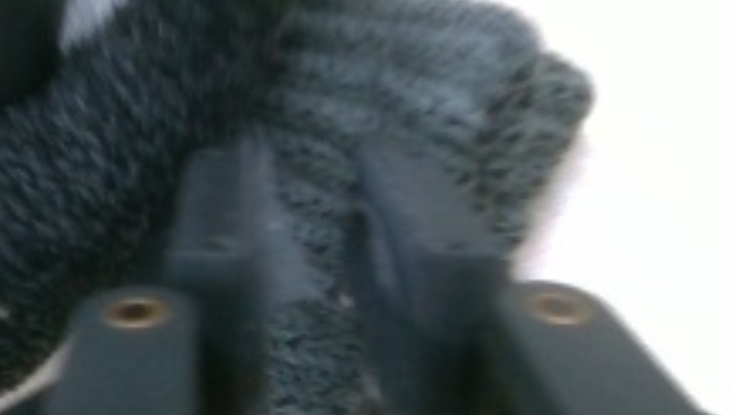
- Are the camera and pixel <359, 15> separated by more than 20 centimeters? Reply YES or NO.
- NO
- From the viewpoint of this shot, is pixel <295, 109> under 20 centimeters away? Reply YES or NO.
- YES
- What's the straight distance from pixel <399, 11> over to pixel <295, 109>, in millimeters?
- Just about 23 millimeters.
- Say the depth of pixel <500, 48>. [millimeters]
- 108 millimeters or so.
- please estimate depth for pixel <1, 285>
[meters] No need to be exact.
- The depth is 0.09 meters.
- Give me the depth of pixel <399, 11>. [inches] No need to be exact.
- Depth: 5 inches.
